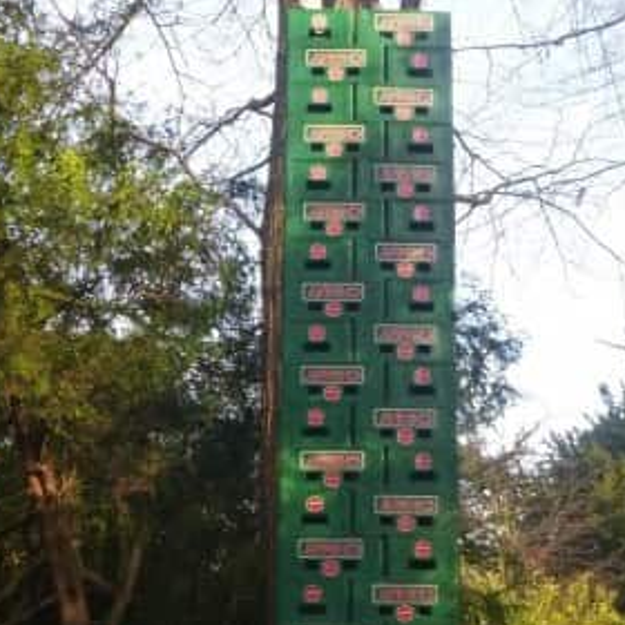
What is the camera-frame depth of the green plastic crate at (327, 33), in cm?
625.0
